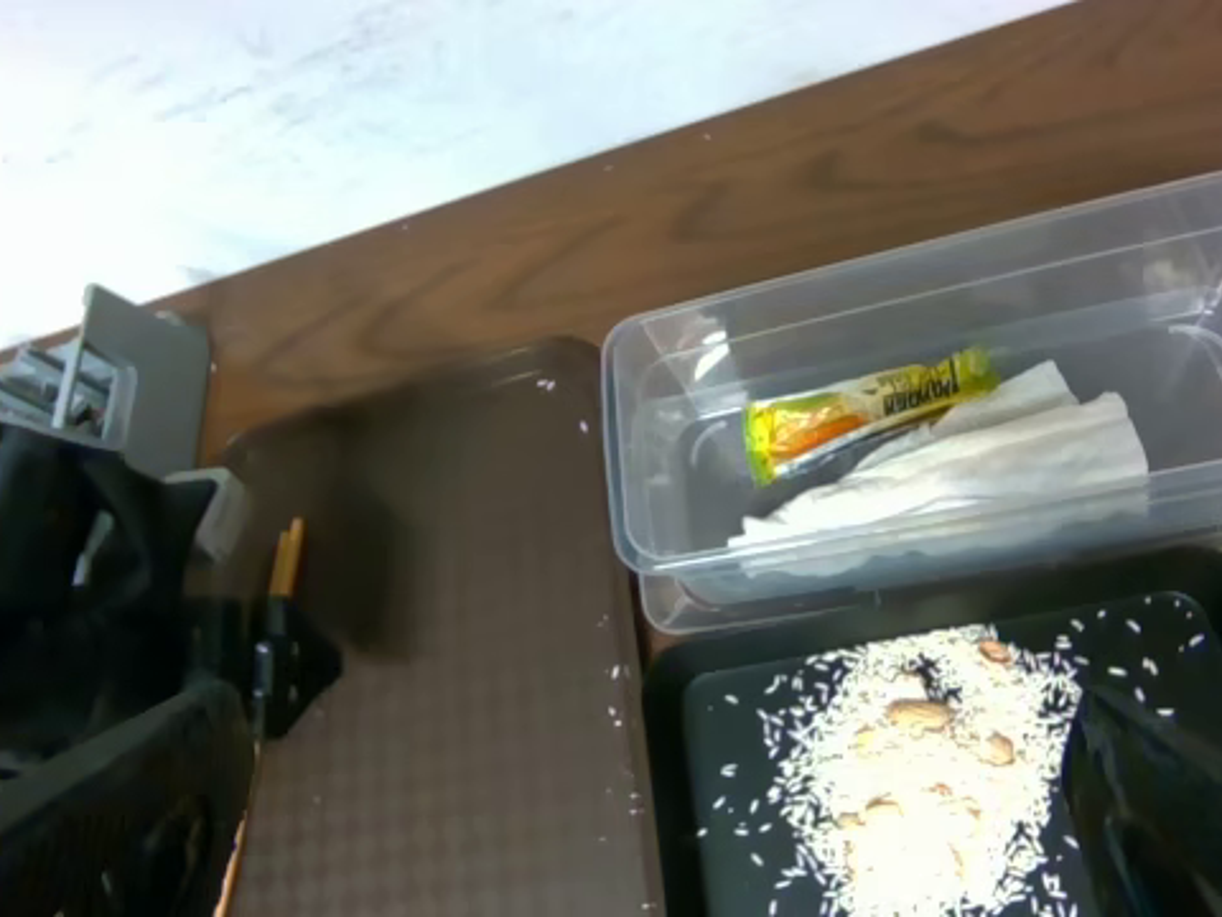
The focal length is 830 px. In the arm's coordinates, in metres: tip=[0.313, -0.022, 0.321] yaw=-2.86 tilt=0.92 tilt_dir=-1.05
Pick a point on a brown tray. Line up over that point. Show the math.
Brown tray: pixel (454, 790)
Where the gripper would land: (865, 835)
Error right in the image: about -0.209 m
Error up in the image: about 0.023 m
Image right, in the arm's axes = (cos(yaw), sin(yaw)) = (cos(-2.86), sin(-2.86)) = (-0.961, -0.278)
Image up, in the arm's axes = (-sin(yaw), cos(yaw)) = (0.278, -0.961)
Move = error right * image right + error up * image up = -0.209 * (-0.961, -0.278) + 0.023 * (0.278, -0.961) = (0.207, 0.036) m
New position = tip + move = (0.313, -0.022) + (0.207, 0.036) = (0.520, 0.014) m
Distance to move = sqrt(0.207^2 + 0.036^2) = 0.210 m
Already lined up (within 0.02 m)? 0.210 >= 0.02, so no
